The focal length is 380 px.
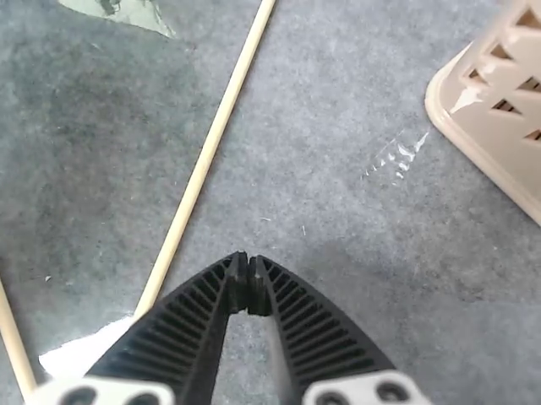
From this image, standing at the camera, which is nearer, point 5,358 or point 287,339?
point 287,339

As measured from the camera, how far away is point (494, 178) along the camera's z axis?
16.6 centimetres

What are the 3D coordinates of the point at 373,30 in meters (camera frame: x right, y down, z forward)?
(0.045, -0.083, 0.183)

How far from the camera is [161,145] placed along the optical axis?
17.3cm

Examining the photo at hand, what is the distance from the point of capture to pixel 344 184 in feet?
0.56

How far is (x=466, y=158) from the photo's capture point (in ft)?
0.56

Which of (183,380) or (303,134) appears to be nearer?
(183,380)

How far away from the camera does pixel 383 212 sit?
0.17 metres

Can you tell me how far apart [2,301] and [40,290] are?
0.051 feet

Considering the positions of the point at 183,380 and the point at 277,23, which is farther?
the point at 277,23

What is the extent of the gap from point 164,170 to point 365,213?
0.09 metres

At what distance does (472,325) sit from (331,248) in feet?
0.21

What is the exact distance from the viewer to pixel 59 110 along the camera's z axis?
176 millimetres

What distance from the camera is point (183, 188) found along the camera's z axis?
170 millimetres

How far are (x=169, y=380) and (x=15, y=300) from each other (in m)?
0.12

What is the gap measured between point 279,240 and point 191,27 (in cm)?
11.1

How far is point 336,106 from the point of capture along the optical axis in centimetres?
17.6

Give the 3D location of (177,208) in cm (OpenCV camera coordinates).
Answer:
(-4.5, 0.3, 16.8)

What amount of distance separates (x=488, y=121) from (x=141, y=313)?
0.16 metres

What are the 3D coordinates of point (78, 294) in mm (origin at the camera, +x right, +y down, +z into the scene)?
(-85, 39, 162)

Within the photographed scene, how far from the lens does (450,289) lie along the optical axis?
161mm
